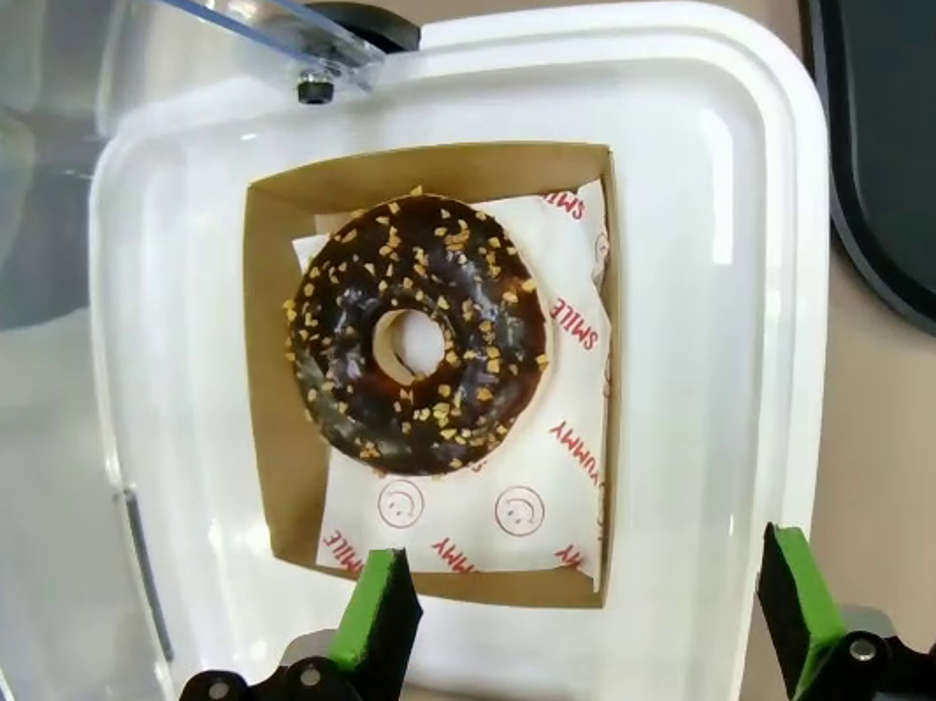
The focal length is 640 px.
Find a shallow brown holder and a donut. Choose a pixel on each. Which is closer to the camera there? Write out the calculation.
Shallow brown holder: pixel (294, 204), depth ≈ 22.0 cm
Donut: pixel (429, 255), depth ≈ 19.1 cm
Comparison: 19.1 < 22.0
Answer: donut
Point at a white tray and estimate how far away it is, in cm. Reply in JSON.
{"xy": [706, 111], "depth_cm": 18.9}
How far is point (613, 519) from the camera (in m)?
0.212
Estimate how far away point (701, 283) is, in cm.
20.0
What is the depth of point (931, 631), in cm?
19.9
